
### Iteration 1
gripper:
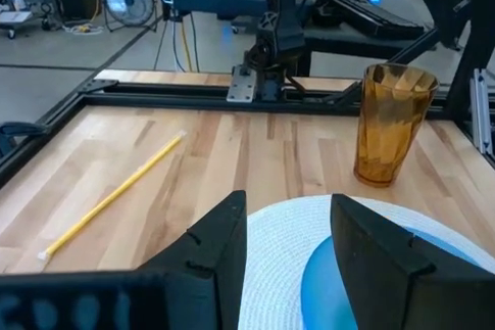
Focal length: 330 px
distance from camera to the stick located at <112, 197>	436 millimetres.
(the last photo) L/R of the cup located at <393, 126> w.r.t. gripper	Right.

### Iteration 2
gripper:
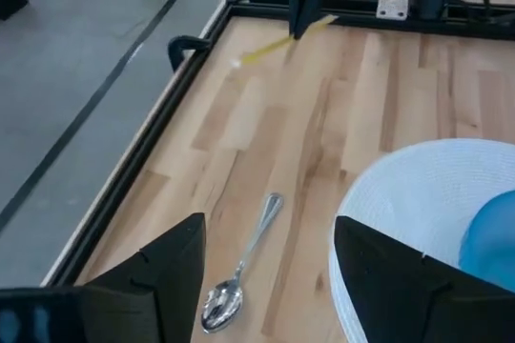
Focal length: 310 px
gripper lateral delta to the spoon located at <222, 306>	36 millimetres left.

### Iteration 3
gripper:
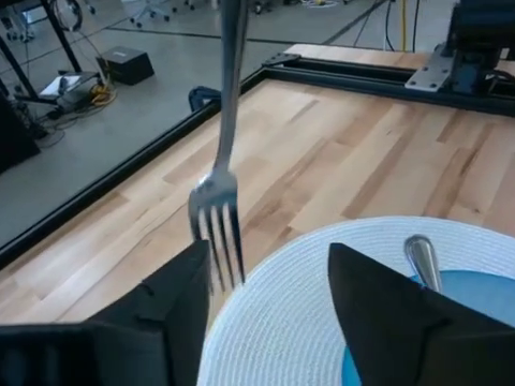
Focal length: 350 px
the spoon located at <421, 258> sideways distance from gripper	119 millimetres right.
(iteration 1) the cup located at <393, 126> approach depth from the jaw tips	307 millimetres.
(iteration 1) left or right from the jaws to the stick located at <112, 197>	Left.
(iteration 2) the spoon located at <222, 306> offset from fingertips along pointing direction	169 millimetres.
